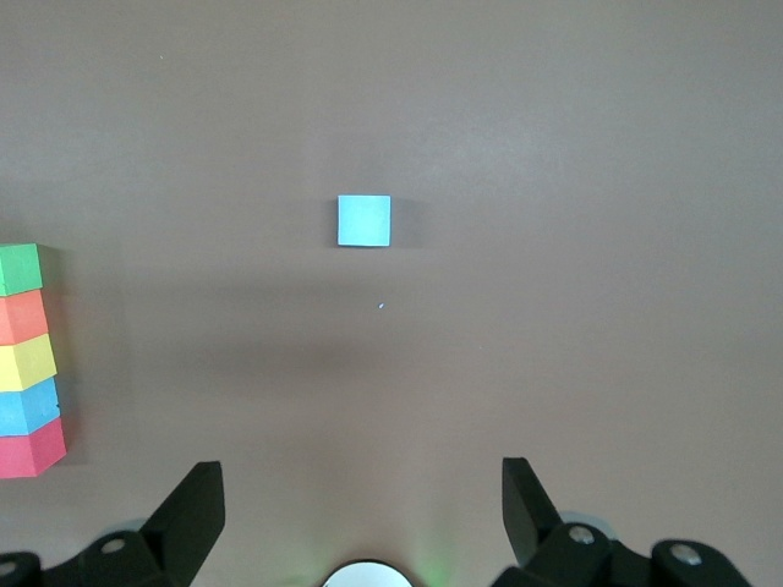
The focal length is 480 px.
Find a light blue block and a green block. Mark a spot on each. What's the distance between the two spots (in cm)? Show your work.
Light blue block: at (362, 214), depth ≈ 55.4 cm
Green block: at (20, 268), depth ≈ 59.4 cm
Difference across the image ≈ 44.1 cm
Depth difference = 59.4 - 55.4 = 4.0 cm
Total distance = √(difference across the image² + depth difference²) = √(44.1² + 4.0²) = 44.3 cm
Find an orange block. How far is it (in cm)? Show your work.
Pixel: (22, 318)
Edges: (15, 295), (25, 340)
Apparent size = √((25 - 15)² + (340 - 295)²) = 46 px
Physical size ≈ 6.0 cm
Distance from the camera = focal length · physical size / apparent size = 480 · 6.0 / 46 = 62.6 cm
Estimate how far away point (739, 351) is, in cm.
64.1
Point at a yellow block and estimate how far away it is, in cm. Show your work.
Pixel: (26, 361)
Edges: (19, 344), (30, 385)
Apparent size = √((30 - 19)² + (385 - 344)²) = 42 px
Physical size ≈ 5.6 cm
Distance from the camera = focal length · physical size / apparent size = 480 · 5.6 / 42 = 64.0 cm
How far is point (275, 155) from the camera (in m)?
0.599
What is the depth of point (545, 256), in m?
0.620
